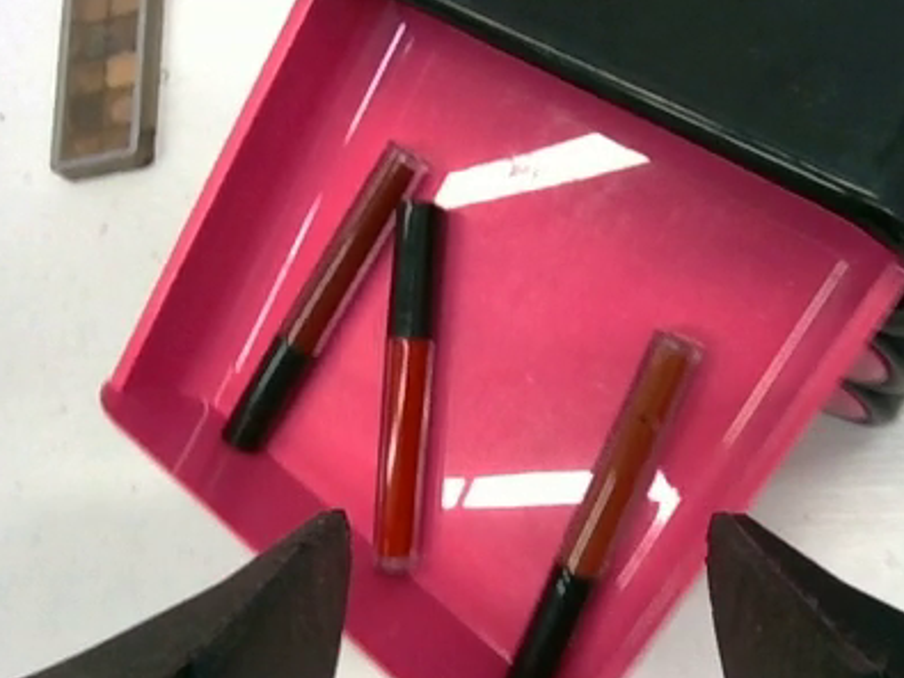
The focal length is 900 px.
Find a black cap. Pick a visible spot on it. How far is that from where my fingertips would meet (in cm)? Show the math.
Where the fingertips would meet: at (523, 539), depth ≈ 14.9 cm
Black cap: at (419, 218), depth ≈ 24.9 cm
Forward = object depth - fingertip depth = 24.9 - 14.9 = 10.0 cm
Right of the fingertips ≈ -3.0 cm
Down from the fingertips ≈ -7.3 cm
Distance = √(forward² + right² + down²) = √(10.0² + (-3.0)² + (-7.3)²) = 12.7 cm
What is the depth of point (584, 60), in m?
0.188
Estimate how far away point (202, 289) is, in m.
0.264
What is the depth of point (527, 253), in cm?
24.5
